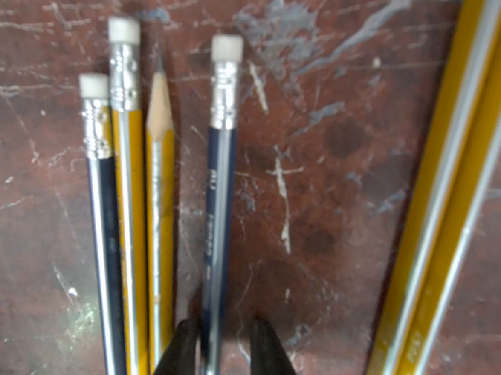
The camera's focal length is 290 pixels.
Centering the claw on the yellow pencil at 159,115 means moving it 2 cm to the left and 7 cm up.
